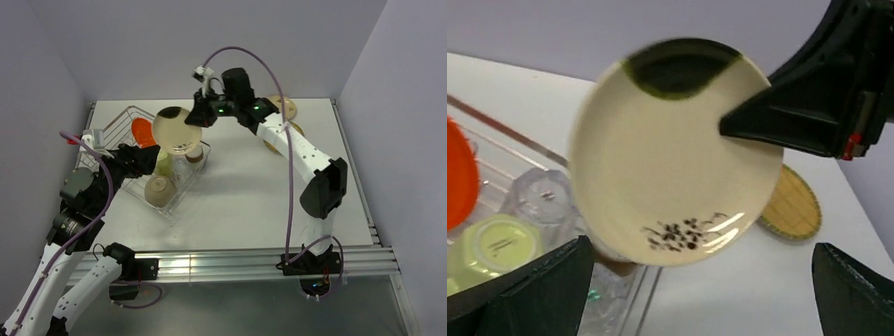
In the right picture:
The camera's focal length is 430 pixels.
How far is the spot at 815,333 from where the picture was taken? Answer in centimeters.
Roughly 60.8 cm from the viewpoint.

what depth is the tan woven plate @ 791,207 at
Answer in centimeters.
The depth is 76.2 cm.

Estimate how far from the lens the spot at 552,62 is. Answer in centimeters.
70.5 cm from the camera.

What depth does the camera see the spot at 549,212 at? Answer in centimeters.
About 41.9 cm from the camera.

